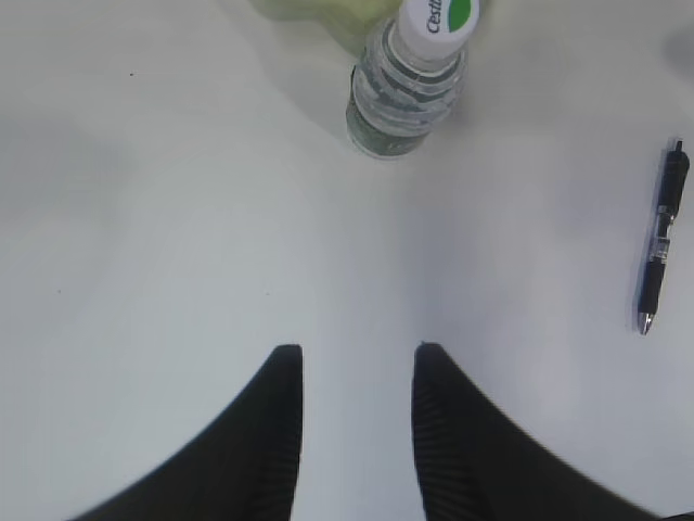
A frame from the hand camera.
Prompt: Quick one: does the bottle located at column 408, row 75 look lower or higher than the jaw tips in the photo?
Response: Higher

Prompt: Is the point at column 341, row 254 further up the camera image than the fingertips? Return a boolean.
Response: True

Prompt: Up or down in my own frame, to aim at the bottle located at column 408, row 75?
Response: Up

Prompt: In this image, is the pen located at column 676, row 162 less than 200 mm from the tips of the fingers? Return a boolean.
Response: False

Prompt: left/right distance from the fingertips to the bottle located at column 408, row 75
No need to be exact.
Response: Right: 25 mm

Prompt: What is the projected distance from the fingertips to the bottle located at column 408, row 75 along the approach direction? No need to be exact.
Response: 170 mm

